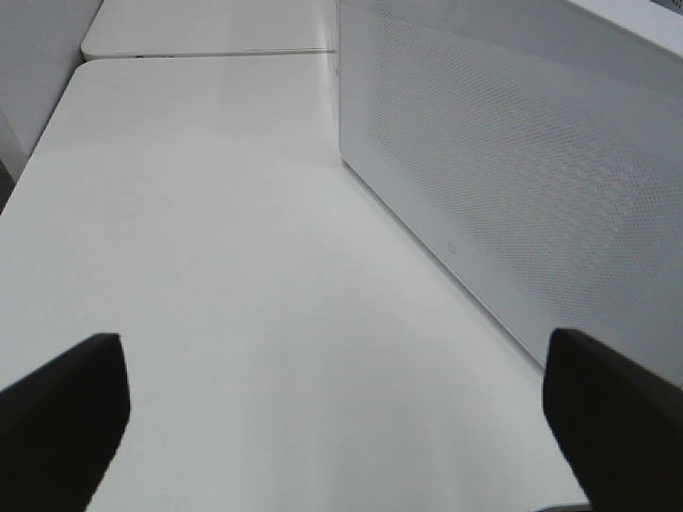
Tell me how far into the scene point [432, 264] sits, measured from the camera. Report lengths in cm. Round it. 45 centimetres.
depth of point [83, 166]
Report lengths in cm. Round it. About 54 centimetres from the camera.
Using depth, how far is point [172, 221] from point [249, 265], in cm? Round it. It comes to 9 centimetres.
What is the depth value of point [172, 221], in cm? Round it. Point [172, 221] sits about 49 centimetres away.
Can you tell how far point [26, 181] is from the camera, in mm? Depth: 530 millimetres.
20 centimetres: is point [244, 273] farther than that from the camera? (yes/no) Yes
